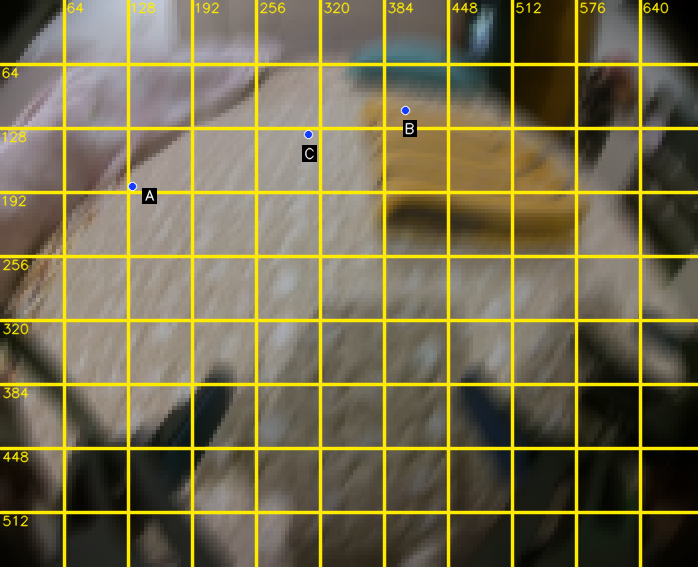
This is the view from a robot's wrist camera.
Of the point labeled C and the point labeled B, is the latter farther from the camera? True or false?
false

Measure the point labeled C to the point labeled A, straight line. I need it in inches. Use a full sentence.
Measured in 3D, the distance from the point labeled C to the point labeled A is 11.1 inches.

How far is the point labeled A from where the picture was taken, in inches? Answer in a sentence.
The distance from the camera to the point labeled A comes out to 11.2 inches.

